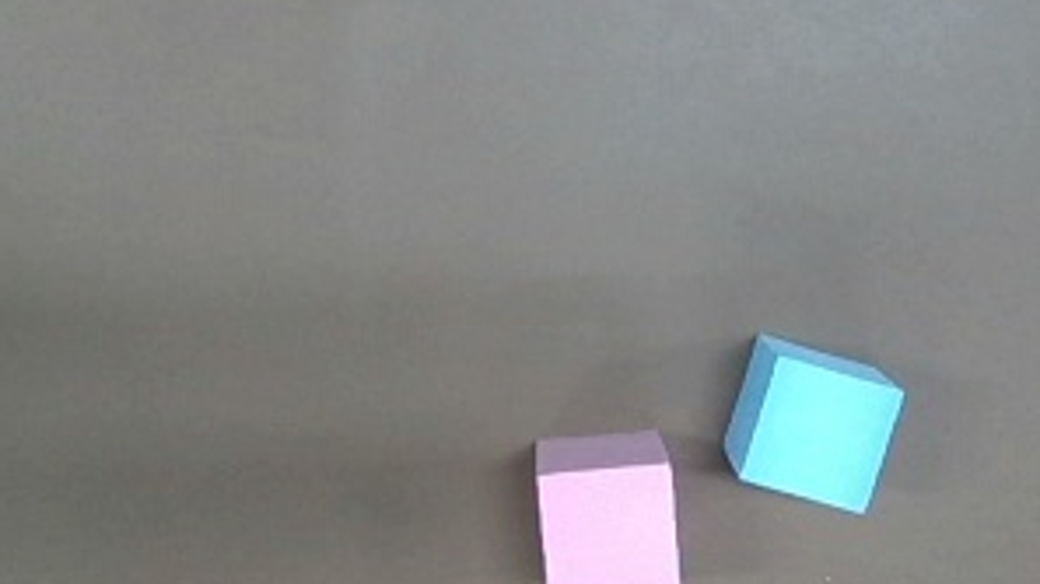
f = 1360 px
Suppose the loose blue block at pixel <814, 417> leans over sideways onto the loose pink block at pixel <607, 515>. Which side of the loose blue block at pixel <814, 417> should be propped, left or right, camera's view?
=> Left
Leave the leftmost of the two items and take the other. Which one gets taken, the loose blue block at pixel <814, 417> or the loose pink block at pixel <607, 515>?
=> The loose blue block
